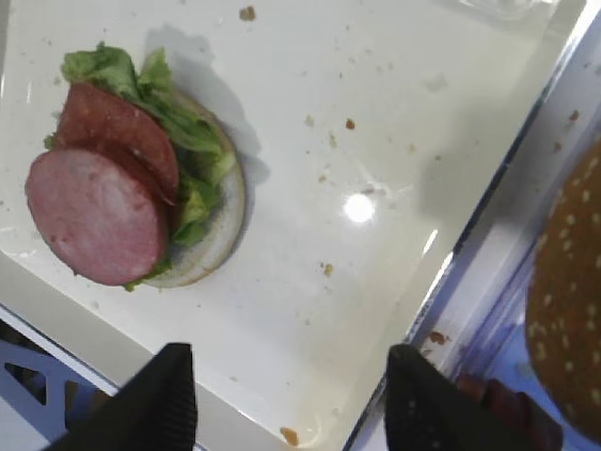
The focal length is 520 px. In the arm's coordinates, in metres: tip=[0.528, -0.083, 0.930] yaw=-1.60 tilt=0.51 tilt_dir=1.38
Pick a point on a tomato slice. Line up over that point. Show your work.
Tomato slice: pixel (117, 128)
Where the gripper would land: (417, 256)
Gap right in the picture: about -0.105 m
Gap up in the picture: about 0.048 m
Picture right, in the arm's axes = (cos(yaw), sin(yaw)) = (cos(-1.60), sin(-1.60)) = (-0.029, -1.000)
Picture up, in the arm's axes = (-sin(yaw), cos(yaw)) = (1.000, -0.029)
Move = gap right * picture right + gap up * picture up = -0.105 * (-0.029, -1.000) + 0.048 * (1.000, -0.029) = (0.051, 0.104) m
New position = tip + move = (0.528, -0.083) + (0.051, 0.104) = (0.579, 0.021) m
Distance to move = sqrt(0.051^2 + 0.104^2) = 0.116 m
Lined up to begin with (within 0.02 m)? 0.116 >= 0.02, so no
